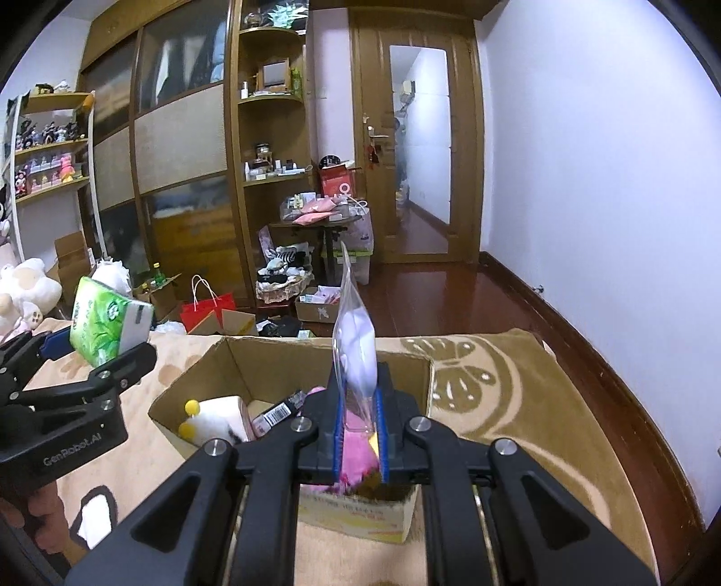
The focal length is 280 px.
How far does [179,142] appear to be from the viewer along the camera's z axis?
1.06 meters

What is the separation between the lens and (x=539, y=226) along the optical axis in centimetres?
125.7

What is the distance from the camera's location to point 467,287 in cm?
172.3

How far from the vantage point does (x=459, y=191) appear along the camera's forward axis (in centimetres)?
180.3

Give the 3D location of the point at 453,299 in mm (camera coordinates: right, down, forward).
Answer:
(555, 4, 1583)

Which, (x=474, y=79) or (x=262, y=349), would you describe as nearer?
(x=262, y=349)

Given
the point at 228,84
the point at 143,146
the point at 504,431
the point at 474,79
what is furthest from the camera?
the point at 474,79

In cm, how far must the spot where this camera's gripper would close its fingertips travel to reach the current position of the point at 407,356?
13.0

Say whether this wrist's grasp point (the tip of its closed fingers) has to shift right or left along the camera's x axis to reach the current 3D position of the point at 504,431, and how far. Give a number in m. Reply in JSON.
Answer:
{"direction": "right", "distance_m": 0.176}

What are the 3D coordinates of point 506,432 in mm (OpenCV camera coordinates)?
(180, 163, 277)

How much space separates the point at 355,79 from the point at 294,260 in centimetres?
129.9

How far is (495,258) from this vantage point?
1844 mm

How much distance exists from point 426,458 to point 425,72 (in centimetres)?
216.7

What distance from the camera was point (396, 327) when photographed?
135.8cm

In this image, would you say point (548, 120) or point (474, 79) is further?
point (474, 79)

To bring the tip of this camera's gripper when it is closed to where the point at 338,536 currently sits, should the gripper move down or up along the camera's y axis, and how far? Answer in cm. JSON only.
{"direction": "down", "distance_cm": 18.2}

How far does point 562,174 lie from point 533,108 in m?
0.45

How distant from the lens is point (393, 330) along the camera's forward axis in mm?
1332

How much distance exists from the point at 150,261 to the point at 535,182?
230.7 cm

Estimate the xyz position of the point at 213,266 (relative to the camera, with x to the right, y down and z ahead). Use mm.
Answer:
(-843, -192, 1445)

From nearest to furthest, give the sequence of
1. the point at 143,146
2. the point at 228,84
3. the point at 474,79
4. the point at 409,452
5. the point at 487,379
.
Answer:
the point at 409,452
the point at 487,379
the point at 228,84
the point at 143,146
the point at 474,79

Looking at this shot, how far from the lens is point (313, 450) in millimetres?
70

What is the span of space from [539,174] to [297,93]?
1378 mm

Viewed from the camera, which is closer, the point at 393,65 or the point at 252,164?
the point at 252,164

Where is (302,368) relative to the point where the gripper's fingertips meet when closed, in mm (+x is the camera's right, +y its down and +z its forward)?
(-64, 40, 165)

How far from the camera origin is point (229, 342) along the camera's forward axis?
1.015ft

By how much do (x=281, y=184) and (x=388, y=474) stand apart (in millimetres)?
1568
